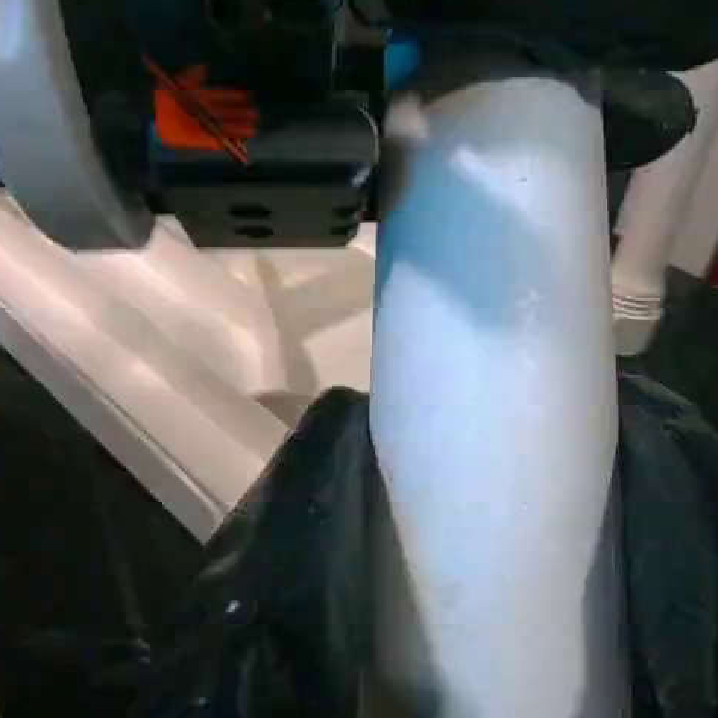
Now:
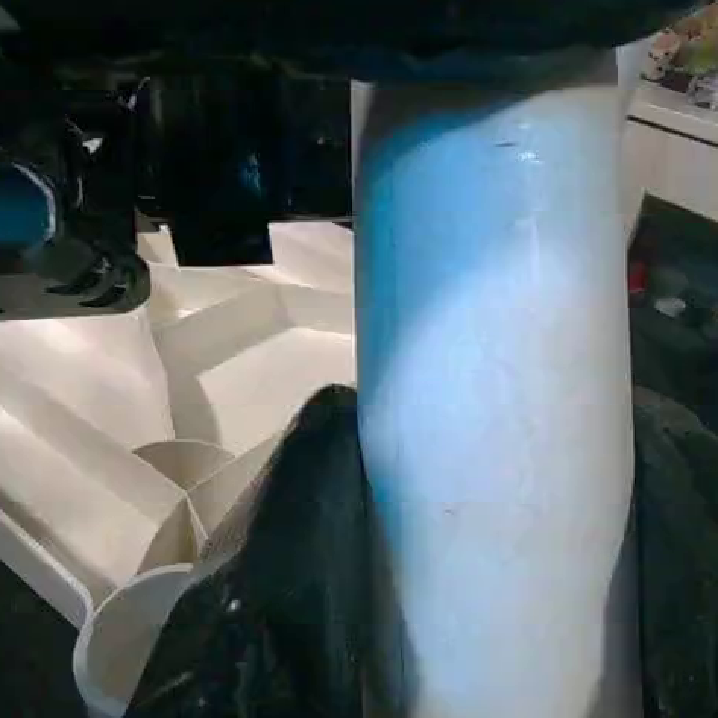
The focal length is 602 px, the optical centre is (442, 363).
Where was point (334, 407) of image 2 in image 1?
on the gripper
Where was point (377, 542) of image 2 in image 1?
moved
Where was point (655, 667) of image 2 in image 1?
on the gripper
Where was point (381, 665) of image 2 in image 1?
moved
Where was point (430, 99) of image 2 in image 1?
moved
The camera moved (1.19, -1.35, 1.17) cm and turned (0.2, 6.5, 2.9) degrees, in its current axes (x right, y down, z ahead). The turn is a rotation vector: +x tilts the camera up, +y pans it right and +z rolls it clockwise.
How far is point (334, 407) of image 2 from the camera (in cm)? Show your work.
Match in image 1: it moves with the camera, so can't triangulate
Depth by eye ≈ 8.7 cm
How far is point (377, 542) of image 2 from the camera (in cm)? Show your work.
Match in image 1: it moved, so can't triangulate
Depth by eye ≈ 8.3 cm
